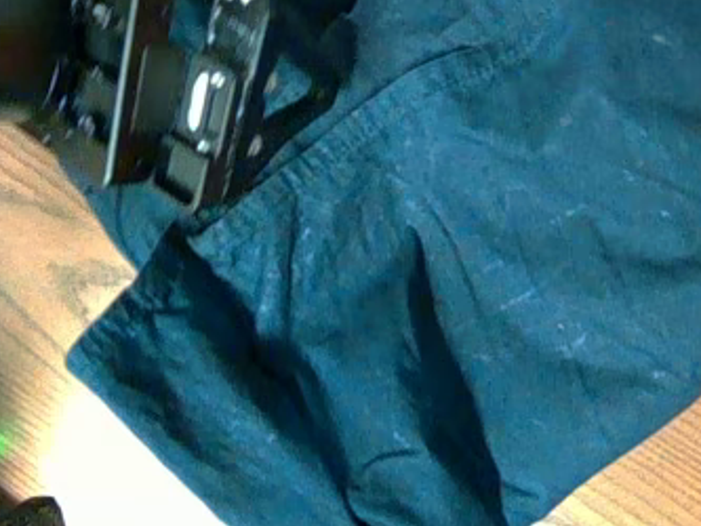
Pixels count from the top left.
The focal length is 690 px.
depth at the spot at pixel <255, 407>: 29.4 cm.
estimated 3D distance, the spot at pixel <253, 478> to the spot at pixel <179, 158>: 15.0 cm.
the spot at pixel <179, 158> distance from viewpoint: 22.1 cm.
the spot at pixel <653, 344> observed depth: 27.5 cm.
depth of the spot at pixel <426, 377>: 29.7 cm.
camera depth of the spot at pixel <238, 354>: 30.4 cm.
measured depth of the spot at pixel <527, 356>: 29.7 cm.
